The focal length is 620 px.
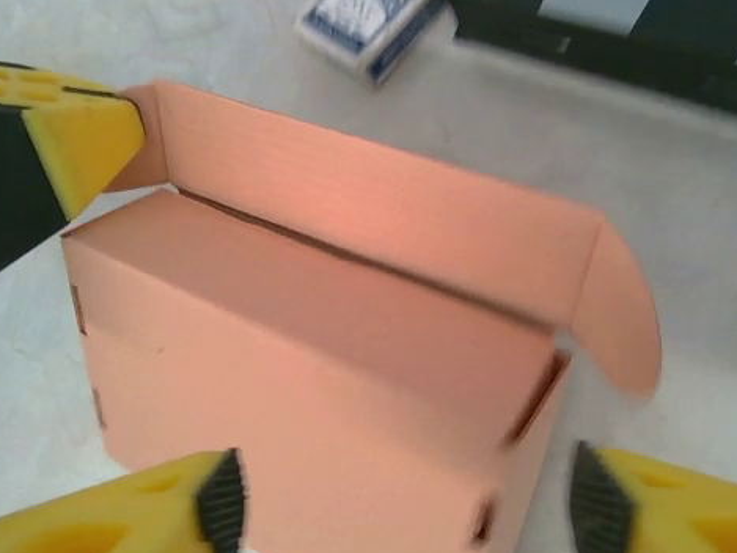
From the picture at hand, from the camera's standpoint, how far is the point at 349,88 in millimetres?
329

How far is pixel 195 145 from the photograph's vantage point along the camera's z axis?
0.679ft

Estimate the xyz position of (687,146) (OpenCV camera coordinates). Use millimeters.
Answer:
(128, -52, 238)

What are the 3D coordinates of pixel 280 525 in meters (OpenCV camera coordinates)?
(-0.027, 0.076, 0.194)

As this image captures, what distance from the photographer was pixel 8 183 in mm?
174

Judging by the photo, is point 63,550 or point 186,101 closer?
point 63,550

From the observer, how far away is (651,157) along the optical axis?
0.798 feet

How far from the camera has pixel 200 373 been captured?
0.185 m

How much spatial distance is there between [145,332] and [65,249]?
37 millimetres

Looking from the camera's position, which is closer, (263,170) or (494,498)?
(494,498)

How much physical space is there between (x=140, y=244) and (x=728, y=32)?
0.209 m

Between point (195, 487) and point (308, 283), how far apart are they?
102 mm

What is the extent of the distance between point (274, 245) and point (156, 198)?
5.1 centimetres

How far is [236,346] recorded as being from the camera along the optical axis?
0.171 meters

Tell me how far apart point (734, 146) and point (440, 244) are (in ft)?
0.459

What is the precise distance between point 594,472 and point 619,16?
199 mm

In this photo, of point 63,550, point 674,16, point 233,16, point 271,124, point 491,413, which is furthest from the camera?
point 233,16

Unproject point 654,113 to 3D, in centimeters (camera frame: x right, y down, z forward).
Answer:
(11.9, -6.8, 24.9)

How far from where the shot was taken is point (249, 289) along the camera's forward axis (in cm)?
17.5

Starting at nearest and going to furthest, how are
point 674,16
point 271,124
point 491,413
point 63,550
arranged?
point 63,550 → point 491,413 → point 271,124 → point 674,16

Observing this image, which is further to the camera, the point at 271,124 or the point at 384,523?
the point at 271,124

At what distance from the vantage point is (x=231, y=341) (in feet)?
0.559

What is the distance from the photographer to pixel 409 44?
12.40 inches
